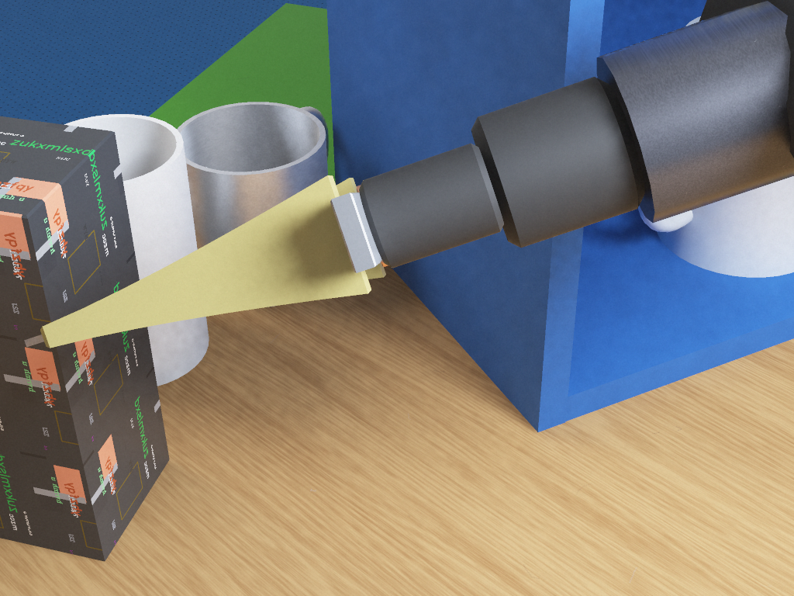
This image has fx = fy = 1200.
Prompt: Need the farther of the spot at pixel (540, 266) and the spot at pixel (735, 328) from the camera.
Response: spot at pixel (735, 328)

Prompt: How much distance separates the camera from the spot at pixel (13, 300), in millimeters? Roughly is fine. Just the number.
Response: 417

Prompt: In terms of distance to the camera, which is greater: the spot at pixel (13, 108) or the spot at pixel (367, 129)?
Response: spot at pixel (13, 108)

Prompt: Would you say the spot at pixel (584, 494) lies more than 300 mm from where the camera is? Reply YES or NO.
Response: YES

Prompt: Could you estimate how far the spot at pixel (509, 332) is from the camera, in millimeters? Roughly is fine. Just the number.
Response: 547

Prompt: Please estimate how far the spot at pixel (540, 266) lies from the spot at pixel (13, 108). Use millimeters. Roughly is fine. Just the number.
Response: 1911

